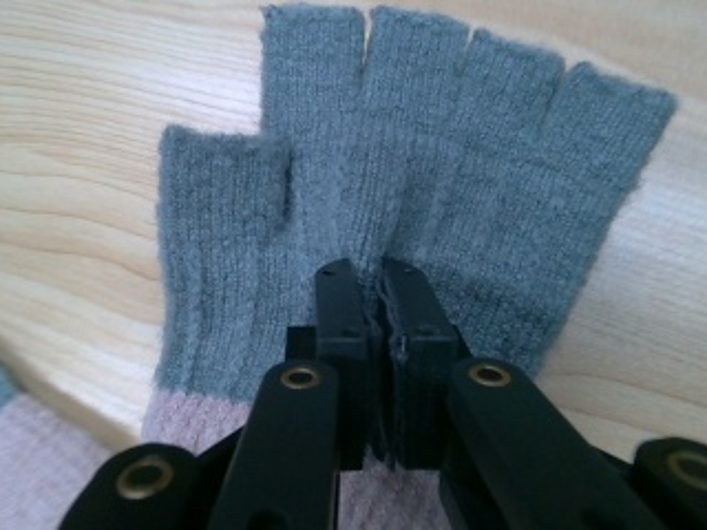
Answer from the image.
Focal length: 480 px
Which of these two is further from the camera: the spot at x=54, y=473, the spot at x=180, y=400? Answer in a sentence.
=> Between the spot at x=54, y=473 and the spot at x=180, y=400, the object deeper in the scene is the spot at x=54, y=473.
Which of these two is further from the camera: the spot at x=27, y=43, the spot at x=277, y=433? Answer in a sentence.
=> Between the spot at x=27, y=43 and the spot at x=277, y=433, the object deeper in the scene is the spot at x=27, y=43.
Which of these two is further from the camera: the spot at x=588, y=378, the spot at x=507, y=279? Answer in a sentence.
=> Between the spot at x=588, y=378 and the spot at x=507, y=279, the object deeper in the scene is the spot at x=588, y=378.
depth from camera for the spot at x=359, y=416
Roughly is fine. Answer in a sentence.
=> Measured from the camera, the spot at x=359, y=416 is 0.07 m away.
